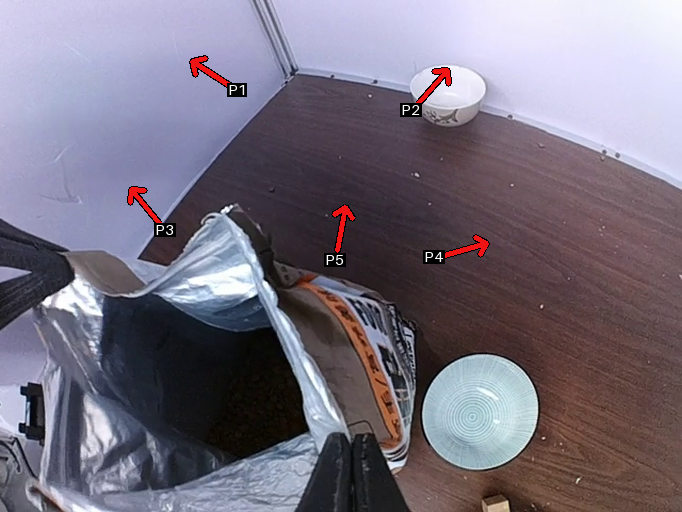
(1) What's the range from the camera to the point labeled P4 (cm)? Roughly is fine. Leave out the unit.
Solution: 43
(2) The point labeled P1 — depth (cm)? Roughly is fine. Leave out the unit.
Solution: 56
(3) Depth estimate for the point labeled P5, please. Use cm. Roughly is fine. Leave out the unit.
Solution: 51
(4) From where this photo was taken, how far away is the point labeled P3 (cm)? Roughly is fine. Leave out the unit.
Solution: 56
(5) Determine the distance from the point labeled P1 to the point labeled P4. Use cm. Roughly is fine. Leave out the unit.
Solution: 58
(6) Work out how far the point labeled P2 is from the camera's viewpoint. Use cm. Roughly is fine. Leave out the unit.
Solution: 52
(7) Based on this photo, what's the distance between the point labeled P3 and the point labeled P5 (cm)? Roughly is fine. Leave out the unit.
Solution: 39
